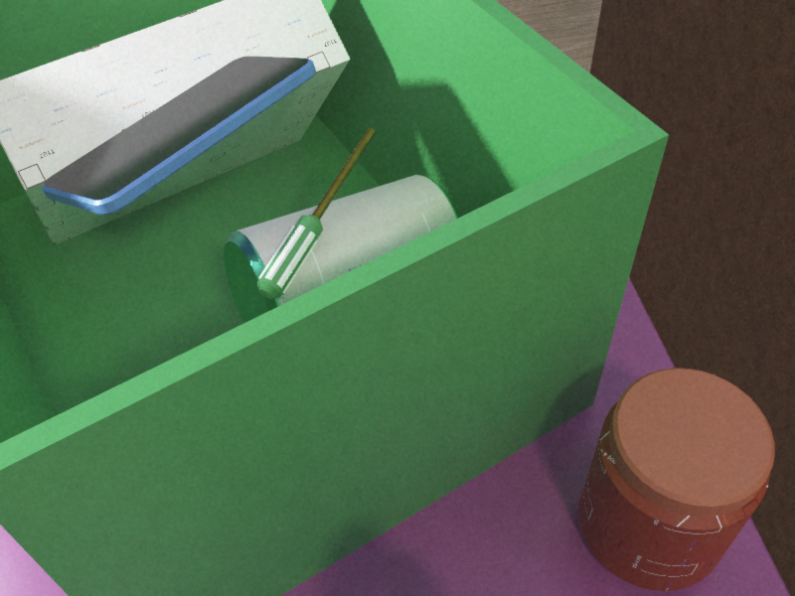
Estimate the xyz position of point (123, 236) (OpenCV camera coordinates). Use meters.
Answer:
(-0.204, -0.046, 0.636)

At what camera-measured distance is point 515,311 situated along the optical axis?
39.6cm

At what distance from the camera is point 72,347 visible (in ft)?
1.884

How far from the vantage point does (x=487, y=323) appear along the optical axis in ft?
1.275

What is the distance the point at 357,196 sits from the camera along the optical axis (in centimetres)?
47.0

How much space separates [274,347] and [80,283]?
0.349 m

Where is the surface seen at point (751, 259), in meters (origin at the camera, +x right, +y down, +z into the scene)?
(0.448, -0.048, 1.080)

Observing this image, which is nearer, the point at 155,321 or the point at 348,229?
the point at 348,229

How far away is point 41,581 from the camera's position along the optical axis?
47.7 centimetres

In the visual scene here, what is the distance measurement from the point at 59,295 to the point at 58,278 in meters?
0.016

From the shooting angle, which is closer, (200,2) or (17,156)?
(17,156)

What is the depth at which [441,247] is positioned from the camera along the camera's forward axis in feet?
1.078

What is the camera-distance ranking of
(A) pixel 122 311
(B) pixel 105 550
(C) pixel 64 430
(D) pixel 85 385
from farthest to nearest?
(A) pixel 122 311, (D) pixel 85 385, (B) pixel 105 550, (C) pixel 64 430

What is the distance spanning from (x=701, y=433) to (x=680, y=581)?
0.313 ft

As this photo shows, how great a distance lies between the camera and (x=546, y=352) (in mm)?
445

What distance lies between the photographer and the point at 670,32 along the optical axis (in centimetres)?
118.0

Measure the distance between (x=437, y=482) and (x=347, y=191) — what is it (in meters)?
0.265
